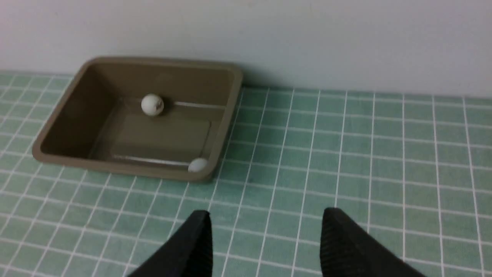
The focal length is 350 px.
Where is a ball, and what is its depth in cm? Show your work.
Pixel: (152, 103)
Opposite edges: (144, 97), (160, 113)
Size in the image = √((160 − 144)² + (113 − 97)²) = 23 px
True size ≈ 4.1 cm
Depth = focal length × true size / size in the image = 350 × 4.1 / 23 = 62.4 cm
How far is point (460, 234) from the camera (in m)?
0.481
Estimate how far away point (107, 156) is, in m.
0.635
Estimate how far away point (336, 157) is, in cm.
57.1
